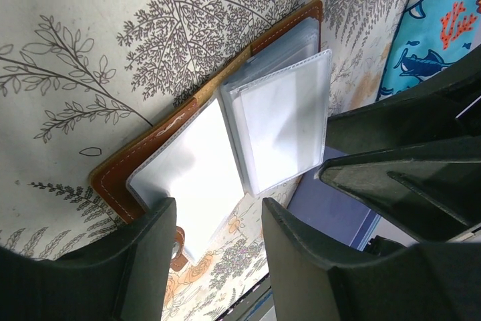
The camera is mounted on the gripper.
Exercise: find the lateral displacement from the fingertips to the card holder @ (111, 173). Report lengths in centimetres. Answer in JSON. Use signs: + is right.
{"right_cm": -4.4}

